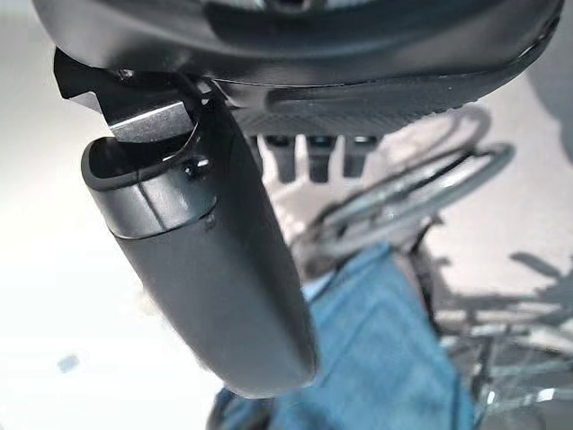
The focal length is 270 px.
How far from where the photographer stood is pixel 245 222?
6.2 cm

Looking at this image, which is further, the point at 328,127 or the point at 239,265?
the point at 328,127

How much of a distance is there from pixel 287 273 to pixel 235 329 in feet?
0.064

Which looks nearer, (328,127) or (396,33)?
(396,33)

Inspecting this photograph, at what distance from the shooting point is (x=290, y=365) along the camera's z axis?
0.250 feet

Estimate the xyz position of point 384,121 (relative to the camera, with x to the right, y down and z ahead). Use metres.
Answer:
(0.029, -0.028, 0.082)

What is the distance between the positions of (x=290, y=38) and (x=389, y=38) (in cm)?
1.6

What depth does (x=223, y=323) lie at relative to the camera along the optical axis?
67 millimetres

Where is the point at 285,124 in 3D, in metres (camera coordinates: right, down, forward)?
(0.000, -0.031, 0.094)

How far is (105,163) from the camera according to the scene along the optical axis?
0.187ft

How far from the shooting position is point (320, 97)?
69mm

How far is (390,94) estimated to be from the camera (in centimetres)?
6.4

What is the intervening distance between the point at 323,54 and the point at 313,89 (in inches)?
0.73

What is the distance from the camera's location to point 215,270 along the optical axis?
0.060m

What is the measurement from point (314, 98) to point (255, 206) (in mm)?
31

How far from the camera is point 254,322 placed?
2.70 inches

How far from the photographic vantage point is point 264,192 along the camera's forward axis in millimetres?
72

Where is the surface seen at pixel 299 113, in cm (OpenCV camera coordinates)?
(0.4, -3.0, 8.0)

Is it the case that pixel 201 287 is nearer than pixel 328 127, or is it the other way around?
pixel 201 287
